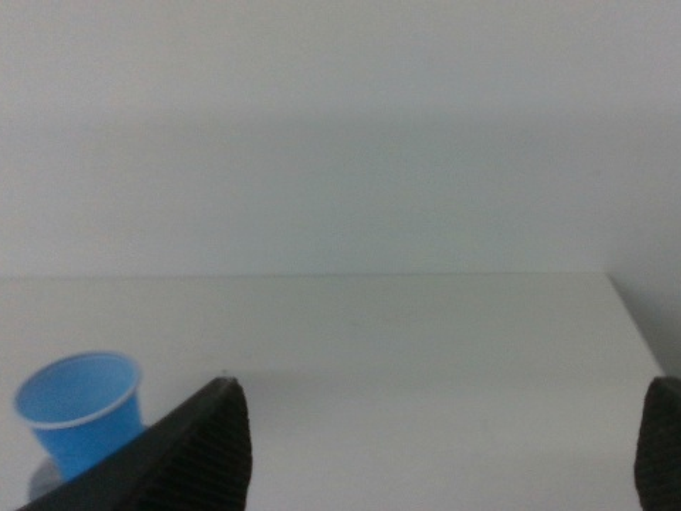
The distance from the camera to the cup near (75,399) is 0.401 m.
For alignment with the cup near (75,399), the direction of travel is left.
